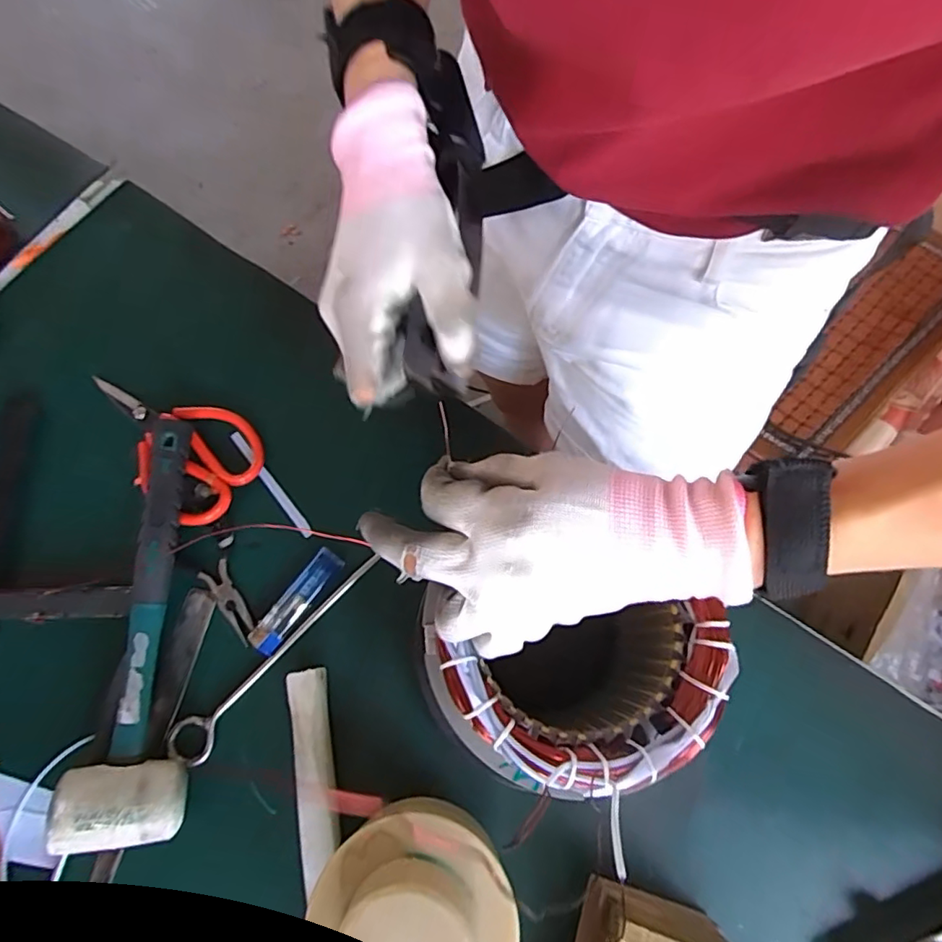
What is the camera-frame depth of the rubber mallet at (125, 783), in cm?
39.8
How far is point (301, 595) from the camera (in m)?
0.422
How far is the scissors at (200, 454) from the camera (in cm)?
45.7
